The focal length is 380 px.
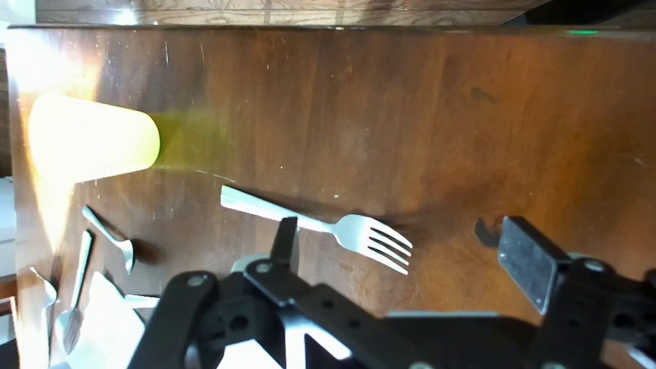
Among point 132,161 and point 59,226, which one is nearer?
point 132,161

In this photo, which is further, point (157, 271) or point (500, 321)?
point (157, 271)

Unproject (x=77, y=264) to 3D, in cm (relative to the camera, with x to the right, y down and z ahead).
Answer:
(-32.8, 9.9, 48.8)

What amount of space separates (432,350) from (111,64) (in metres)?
0.445

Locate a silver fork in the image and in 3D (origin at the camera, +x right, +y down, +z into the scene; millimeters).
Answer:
(353, 230), at (16, 31, 271)

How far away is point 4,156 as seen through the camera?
2395 millimetres

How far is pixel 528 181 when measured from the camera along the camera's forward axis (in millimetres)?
210

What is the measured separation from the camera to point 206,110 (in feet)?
1.107

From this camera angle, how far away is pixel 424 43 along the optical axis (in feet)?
0.761

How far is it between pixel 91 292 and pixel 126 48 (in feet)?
0.981

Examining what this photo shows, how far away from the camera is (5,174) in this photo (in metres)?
2.402

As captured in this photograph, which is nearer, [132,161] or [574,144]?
[574,144]

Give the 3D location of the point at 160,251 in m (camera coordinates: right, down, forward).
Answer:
(-0.179, 0.067, 0.396)

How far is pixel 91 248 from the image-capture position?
0.466 meters

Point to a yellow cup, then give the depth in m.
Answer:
[94,141], 0.317 m

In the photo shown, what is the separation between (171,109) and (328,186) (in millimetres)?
187

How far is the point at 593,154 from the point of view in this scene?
19.3 cm

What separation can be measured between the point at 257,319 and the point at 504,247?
0.348 ft

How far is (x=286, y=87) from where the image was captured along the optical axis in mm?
290
